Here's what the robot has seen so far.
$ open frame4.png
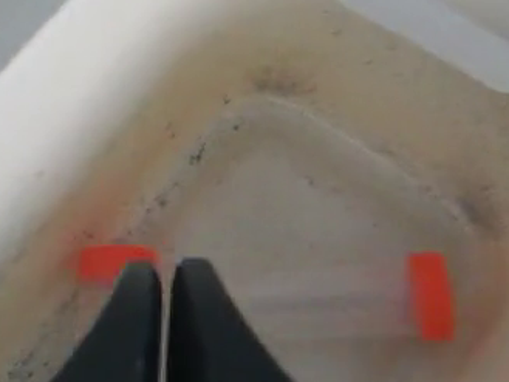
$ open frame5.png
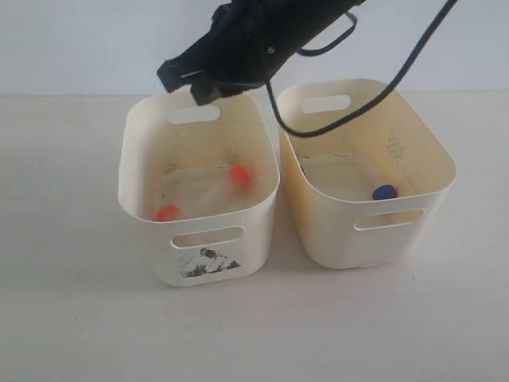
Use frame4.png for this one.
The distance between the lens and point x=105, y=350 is 89 millimetres.
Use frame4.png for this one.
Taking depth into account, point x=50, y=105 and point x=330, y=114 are 151 millimetres apart.
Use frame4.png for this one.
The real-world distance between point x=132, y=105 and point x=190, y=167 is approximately 62 millimetres.
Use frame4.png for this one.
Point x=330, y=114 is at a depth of 364 millimetres.
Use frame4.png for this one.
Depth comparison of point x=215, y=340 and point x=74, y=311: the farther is point x=74, y=311.
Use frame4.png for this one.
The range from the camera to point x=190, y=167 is 365 millimetres.
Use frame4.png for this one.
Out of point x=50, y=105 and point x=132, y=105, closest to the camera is point x=50, y=105.
